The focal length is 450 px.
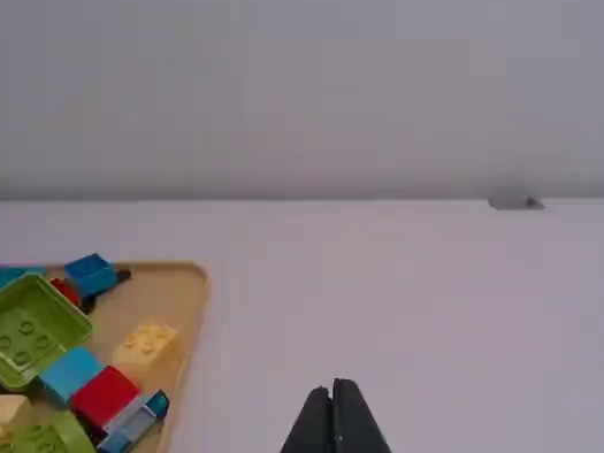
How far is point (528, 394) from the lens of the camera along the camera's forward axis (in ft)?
1.002

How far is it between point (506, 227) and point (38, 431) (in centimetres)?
47.2

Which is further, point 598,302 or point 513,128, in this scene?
point 513,128

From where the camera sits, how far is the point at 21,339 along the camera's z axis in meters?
0.318

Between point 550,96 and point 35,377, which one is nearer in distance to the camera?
point 35,377

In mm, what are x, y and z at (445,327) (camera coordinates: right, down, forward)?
(121, 85, 368)

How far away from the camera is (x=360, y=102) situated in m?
0.535

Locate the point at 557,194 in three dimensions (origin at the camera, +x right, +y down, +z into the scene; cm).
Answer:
(35.0, -4.4, 59.3)

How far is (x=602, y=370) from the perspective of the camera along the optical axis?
32.1cm

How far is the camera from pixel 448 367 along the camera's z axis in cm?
33.0

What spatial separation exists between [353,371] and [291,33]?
1.188 ft

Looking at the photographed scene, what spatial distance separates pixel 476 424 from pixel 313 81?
1.294ft

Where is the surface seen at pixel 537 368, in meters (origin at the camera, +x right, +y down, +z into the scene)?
(0.180, 0.108, 0.326)

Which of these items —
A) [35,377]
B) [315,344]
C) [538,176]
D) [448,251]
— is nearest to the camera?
[35,377]

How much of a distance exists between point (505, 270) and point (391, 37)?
28.1cm

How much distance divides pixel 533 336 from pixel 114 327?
346mm

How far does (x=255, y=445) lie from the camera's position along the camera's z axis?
28.2 centimetres

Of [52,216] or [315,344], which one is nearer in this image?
[315,344]

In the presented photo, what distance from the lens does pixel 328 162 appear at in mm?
574

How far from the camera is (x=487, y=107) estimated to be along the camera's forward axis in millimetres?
535

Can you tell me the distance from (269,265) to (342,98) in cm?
22.1

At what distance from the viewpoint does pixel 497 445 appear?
0.899 feet

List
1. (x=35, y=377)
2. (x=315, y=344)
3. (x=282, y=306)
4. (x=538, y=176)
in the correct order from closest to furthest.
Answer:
1. (x=35, y=377)
2. (x=315, y=344)
3. (x=282, y=306)
4. (x=538, y=176)
